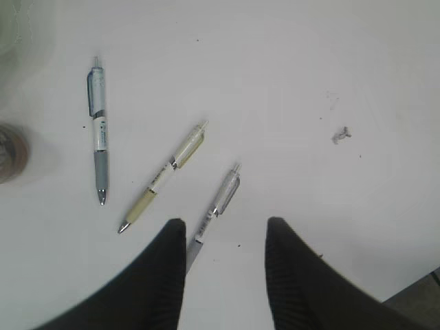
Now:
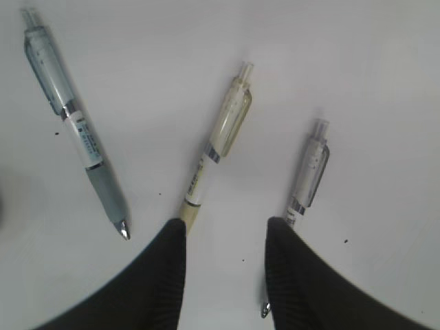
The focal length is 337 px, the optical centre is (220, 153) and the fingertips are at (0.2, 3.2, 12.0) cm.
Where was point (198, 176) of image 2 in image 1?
[161, 175]
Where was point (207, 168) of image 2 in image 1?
[168, 171]
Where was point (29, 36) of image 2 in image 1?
[94, 70]
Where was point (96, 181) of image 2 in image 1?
[97, 159]
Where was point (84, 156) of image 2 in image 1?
[96, 143]
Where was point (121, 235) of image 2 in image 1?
[99, 199]
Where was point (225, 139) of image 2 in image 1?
[182, 157]
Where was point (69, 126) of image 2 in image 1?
[95, 123]
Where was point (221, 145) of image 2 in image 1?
[180, 160]
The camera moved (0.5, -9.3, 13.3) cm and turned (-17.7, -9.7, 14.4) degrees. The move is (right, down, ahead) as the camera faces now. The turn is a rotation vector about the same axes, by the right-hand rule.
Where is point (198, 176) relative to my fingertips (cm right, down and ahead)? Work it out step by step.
In image 1: (161, 175)
Lens distortion: small
Corrected for the turn = (161, 175) rotated by (17.7, 9.7, -14.4) degrees = (212, 78)
Disparity in y = 78 - 176 = -98 px
Pixels from centre = 78 - 153 = -75 px
Depth = (focal length × move down - pixels from centre × move ahead) / disparity = (337 × (-9.3) - (-75) × 13.3) / (-98) = (-3134.1 - (-997.5)) / (-98) = -2136.6 / (-98) = 21.8 cm
Right of the camera = (x - centre x) × depth / focal length = (198 - 220) × 21.8 / 337 = -1.4 cm
Down from the camera = (y - centre y) × depth / focal length = (176 - 153) × 21.8 / 337 = 1.5 cm
Offset = (right, down, depth) - fingertips = (-1.4, 1.5, 21.8) - (0.2, 3.2, 12.0) = (-1.6, -1.7, 9.8) cm
Would closing now pinch that exact spot? no
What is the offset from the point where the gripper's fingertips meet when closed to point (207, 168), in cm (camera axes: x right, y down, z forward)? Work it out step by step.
In image 1: (168, 171)
Lens distortion: small
Corrected for the turn = (168, 171) rotated by (17.7, 9.7, -14.4) degrees = (218, 72)
Disparity in y = 72 - 168 = -96 px
Pixels from centre = 72 - 153 = -81 px
Depth = (focal length × move down - pixels from centre × move ahead) / disparity = (337 × (-9.3) - (-81) × 13.3) / (-96) = (-3134.1 - (-1077.3)) / (-96) = -2056.8 / (-96) = 21.4 cm
Right of the camera = (x - centre x) × depth / focal length = (207 - 220) × 21.4 / 337 = -0.8 cm
Down from the camera = (y - centre y) × depth / focal length = (168 - 153) × 21.4 / 337 = 1.0 cm
Offset = (right, down, depth) - fingertips = (-0.8, 1.0, 21.4) - (0.2, 3.2, 12.0) = (-1.0, -2.2, 9.4) cm
Would closing now pinch that exact spot? no
